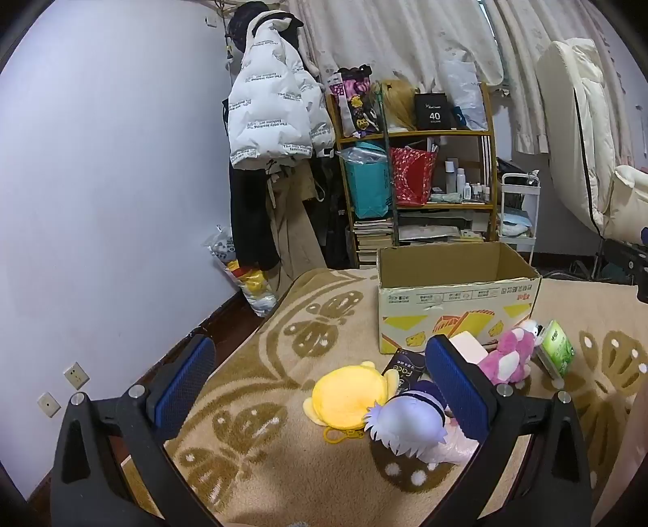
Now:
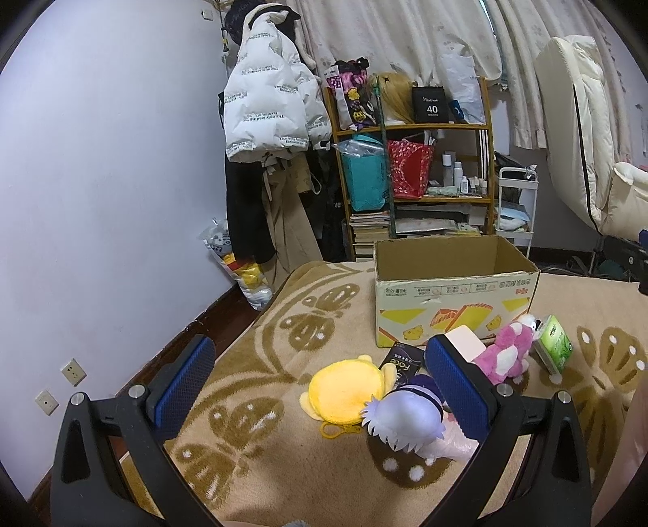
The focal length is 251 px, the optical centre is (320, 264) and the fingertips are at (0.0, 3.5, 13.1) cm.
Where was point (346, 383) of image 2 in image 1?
[349, 389]
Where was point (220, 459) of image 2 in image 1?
[223, 463]
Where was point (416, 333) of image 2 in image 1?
[419, 340]
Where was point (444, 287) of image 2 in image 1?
[446, 293]
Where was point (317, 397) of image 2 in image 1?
[320, 403]
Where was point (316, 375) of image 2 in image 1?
[319, 381]
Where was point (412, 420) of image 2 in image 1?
[414, 424]
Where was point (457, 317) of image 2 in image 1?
[459, 323]
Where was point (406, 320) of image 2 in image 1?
[408, 327]
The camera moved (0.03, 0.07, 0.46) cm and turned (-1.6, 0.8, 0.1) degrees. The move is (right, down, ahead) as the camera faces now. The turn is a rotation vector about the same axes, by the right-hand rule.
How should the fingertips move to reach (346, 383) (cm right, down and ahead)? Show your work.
In image 1: (349, 389)
Lens distortion: small
Without the rotation = (349, 389) rotated by (1.6, -0.8, -0.1) degrees = (345, 380)
Parallax in y = 380 − 383 = -3 px, too small to triangulate
Depth by eye ≈ 25.2 cm
Right of the camera ≈ 2.9 cm
Down from the camera ≈ 13.1 cm
Offset = (right, down, depth) − fingertips = (2.9, 13.1, 25.2) − (0.0, 3.5, 13.1) = (2.9, 9.6, 12.1) cm
Between the fingers? no
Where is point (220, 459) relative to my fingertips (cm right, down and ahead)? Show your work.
In image 1: (223, 463)
Lens distortion: too large to triangulate
Depth by eye ≈ 21.8 cm
Right of the camera ≈ -12.2 cm
Down from the camera ≈ 23.8 cm
Offset = (right, down, depth) − fingertips = (-12.2, 23.8, 21.8) − (0.0, 3.5, 13.1) = (-12.2, 20.3, 8.7) cm
Between the fingers? no
